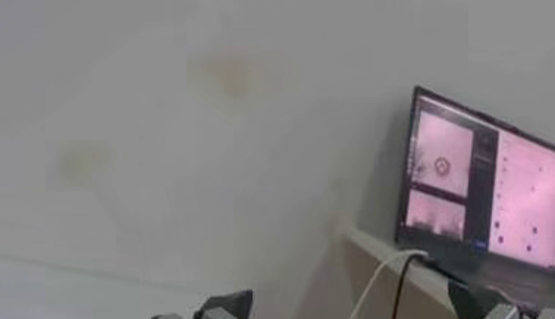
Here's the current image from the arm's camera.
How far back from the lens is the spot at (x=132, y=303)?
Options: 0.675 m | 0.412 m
0.675 m
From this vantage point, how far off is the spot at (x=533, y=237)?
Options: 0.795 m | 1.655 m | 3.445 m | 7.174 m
0.795 m
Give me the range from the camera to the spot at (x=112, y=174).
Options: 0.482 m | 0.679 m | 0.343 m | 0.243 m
0.679 m
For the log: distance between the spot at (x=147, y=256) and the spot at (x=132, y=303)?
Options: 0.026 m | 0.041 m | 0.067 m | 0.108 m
0.067 m
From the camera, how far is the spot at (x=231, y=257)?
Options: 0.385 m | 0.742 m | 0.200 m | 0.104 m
0.742 m
